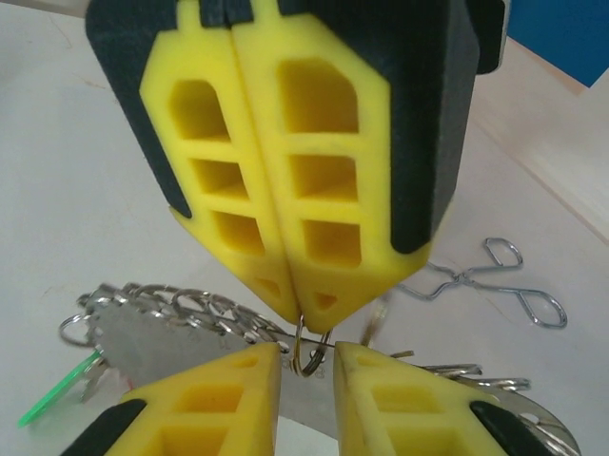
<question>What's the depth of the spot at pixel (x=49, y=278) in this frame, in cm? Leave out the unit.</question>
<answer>21.1</answer>
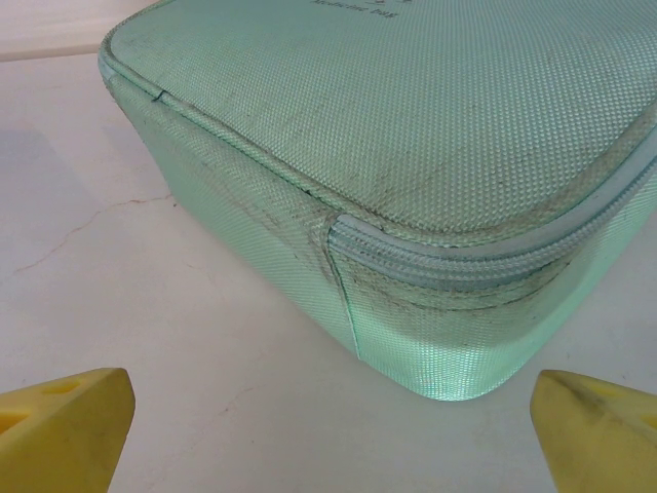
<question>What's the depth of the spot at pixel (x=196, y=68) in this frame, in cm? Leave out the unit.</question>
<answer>17.3</answer>
